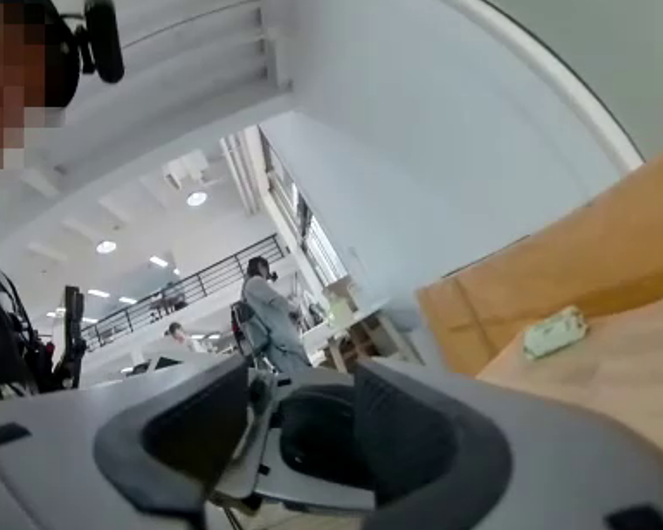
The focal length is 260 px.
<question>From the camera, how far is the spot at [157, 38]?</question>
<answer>approx. 99.3 centimeters</answer>
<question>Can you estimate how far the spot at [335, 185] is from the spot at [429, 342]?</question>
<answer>approx. 128.8 centimeters</answer>
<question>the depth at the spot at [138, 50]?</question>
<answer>approx. 98.4 centimeters</answer>
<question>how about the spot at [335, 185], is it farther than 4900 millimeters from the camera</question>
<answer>no</answer>
